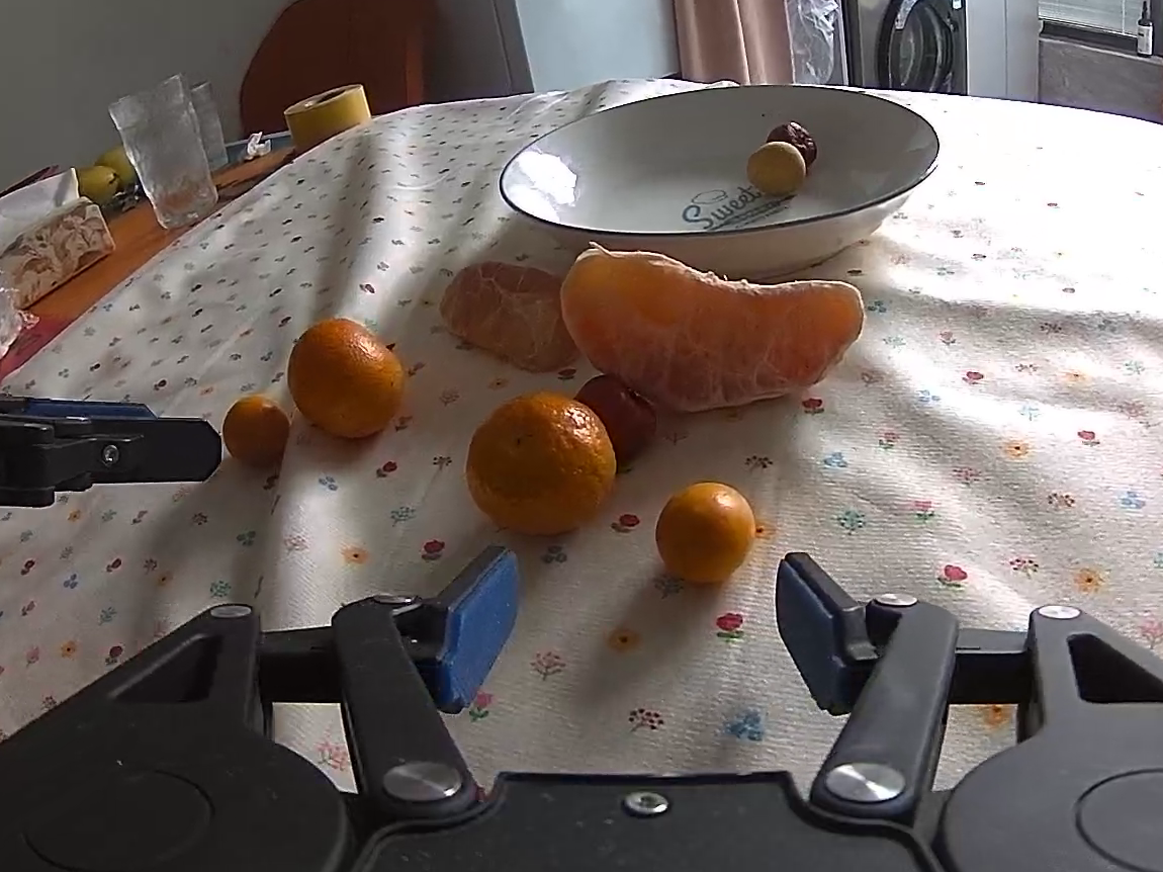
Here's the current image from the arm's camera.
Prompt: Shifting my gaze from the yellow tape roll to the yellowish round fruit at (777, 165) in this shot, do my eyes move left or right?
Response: right

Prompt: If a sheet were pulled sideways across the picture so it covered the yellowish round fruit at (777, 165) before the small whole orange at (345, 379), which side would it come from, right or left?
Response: right

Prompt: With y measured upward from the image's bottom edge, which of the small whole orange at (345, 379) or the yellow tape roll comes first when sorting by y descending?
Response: the yellow tape roll

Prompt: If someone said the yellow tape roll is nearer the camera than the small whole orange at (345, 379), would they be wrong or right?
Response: wrong

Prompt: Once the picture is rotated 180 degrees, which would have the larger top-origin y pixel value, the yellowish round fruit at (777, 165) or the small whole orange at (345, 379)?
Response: the yellowish round fruit

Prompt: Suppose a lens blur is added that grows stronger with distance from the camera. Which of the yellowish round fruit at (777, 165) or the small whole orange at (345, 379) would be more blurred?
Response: the yellowish round fruit

